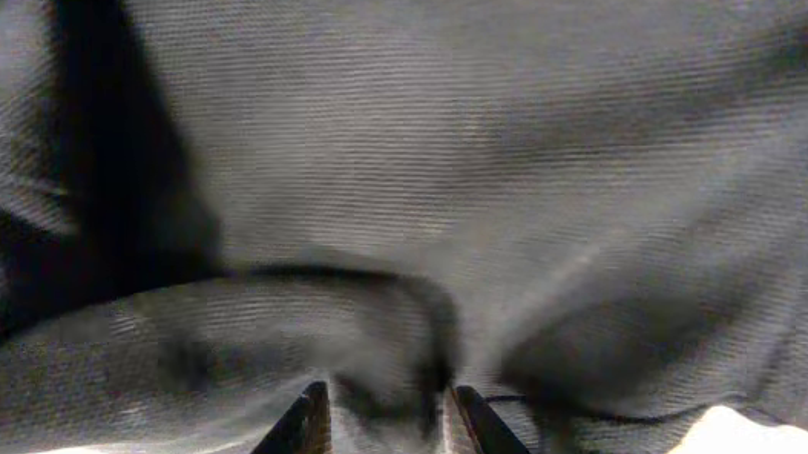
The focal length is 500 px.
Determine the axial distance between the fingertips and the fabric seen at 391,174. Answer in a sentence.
Depth-wise, along the approach, the fabric seen at 391,174 lies in front of the fingers by 1 cm.
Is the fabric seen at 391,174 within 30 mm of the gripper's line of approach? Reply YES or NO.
NO
